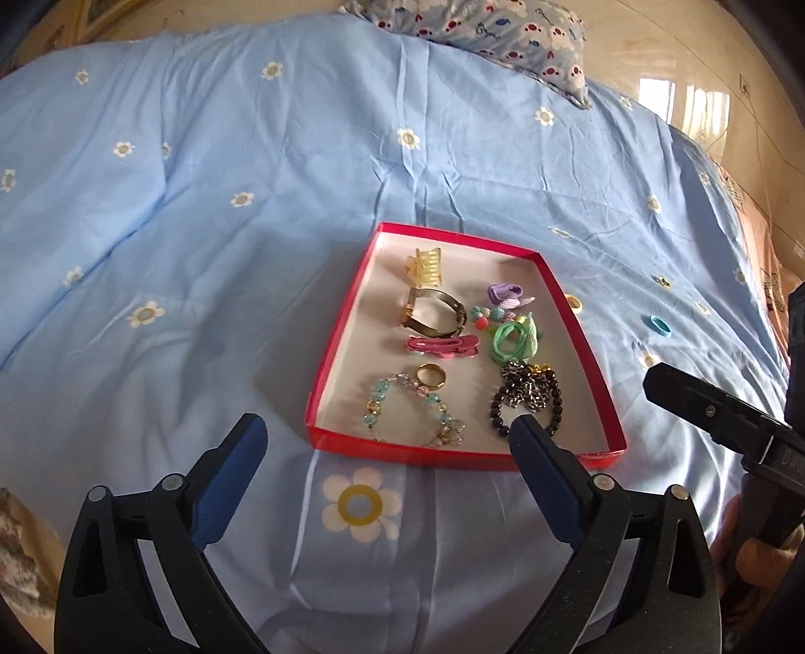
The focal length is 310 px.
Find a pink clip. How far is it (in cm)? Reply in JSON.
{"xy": [443, 346], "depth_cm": 24.1}
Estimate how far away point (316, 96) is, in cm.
46.0
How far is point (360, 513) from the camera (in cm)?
15.4
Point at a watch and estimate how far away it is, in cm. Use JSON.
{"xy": [432, 314], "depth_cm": 28.6}
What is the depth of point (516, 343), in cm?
25.6
